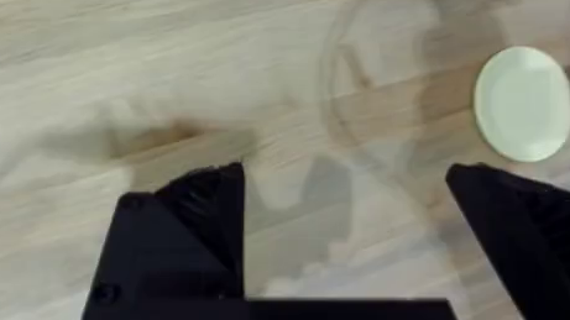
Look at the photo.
I want to know how far the spot at [372, 19] is from the camera.
16.8 inches

Compute the depth of the spot at [255, 130] in camera coordinates.
15.3 inches

How far is the spot at [184, 11] from the spot at [372, 19]?
6.9 inches

